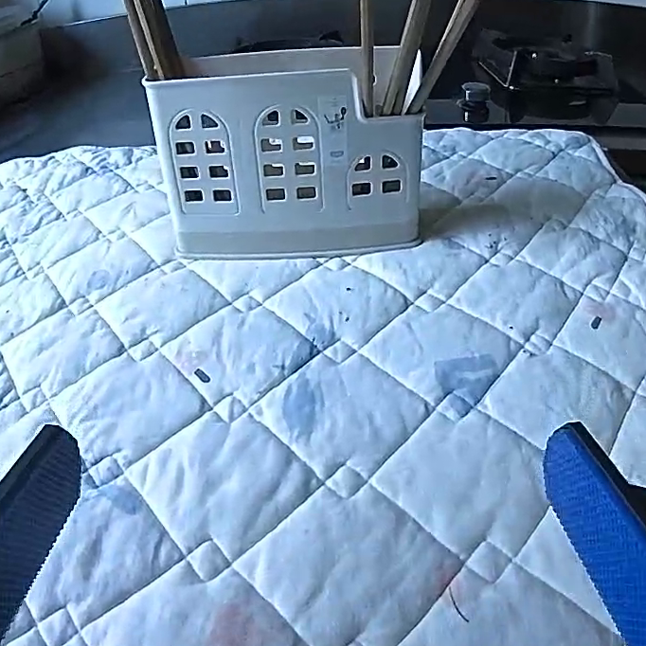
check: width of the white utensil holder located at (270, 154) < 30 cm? yes
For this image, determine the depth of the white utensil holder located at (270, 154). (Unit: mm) 396 mm
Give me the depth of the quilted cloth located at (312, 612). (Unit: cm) 21.0 cm
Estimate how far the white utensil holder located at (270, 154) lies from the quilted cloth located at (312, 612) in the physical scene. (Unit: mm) 288 mm
